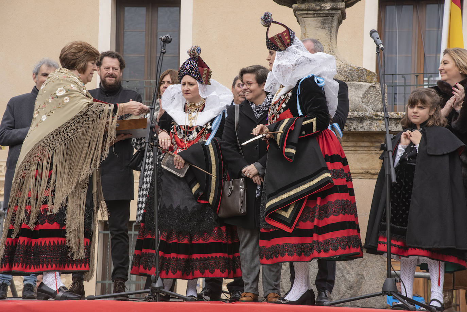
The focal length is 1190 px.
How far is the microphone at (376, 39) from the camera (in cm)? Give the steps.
Edges: (373, 29), (382, 50)
Physical span parallel to the image plane: about 15.7 cm
Span in pixels = sqrt((382 - 373)^2 + (50 - 29)^2) = 23 px
Depth = focal length * physical span / span in pixels = 1190 * 15.7 / 23 = 812.3 cm
